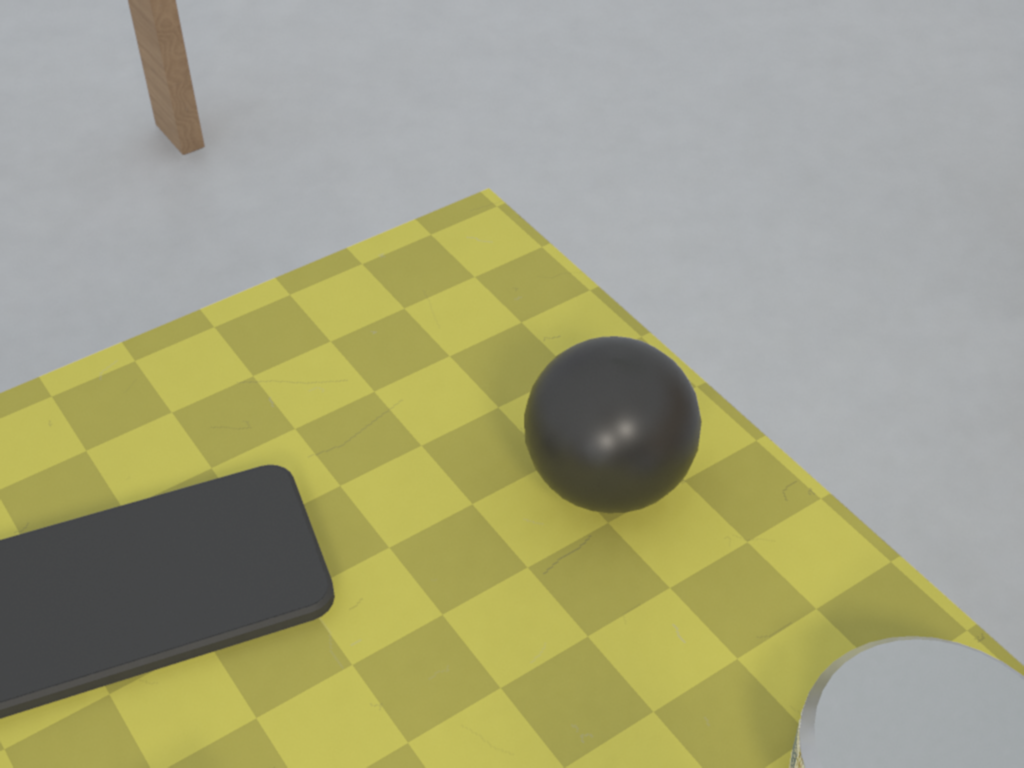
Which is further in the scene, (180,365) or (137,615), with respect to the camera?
(180,365)

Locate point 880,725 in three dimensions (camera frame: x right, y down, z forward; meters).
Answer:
(0.114, 0.106, 0.435)

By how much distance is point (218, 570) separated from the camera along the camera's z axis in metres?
0.514

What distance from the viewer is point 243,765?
0.466 m

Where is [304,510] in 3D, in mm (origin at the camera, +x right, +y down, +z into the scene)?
(-79, 48, 535)

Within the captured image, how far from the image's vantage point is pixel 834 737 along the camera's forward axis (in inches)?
17.01

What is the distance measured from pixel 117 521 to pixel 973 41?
6.576ft

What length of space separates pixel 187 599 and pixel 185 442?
87 millimetres

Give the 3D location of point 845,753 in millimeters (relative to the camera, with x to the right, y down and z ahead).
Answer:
(102, 113, 428)

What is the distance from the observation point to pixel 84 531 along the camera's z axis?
0.527 metres

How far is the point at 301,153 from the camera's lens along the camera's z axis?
2.031m

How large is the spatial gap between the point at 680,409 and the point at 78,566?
0.228 m

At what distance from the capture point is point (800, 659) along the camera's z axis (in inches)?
19.43

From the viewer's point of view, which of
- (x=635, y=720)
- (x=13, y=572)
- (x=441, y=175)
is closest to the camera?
(x=635, y=720)

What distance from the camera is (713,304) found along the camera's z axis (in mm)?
1790

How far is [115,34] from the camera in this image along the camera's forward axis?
2.268 metres

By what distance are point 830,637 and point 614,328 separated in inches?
6.97

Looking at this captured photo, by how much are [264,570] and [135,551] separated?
50 millimetres

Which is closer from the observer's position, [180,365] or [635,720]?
[635,720]

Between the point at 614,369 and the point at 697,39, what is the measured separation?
1840 millimetres

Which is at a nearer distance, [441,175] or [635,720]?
[635,720]

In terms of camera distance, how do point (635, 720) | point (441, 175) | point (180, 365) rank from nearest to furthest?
point (635, 720) < point (180, 365) < point (441, 175)

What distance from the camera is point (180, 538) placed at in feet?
1.720
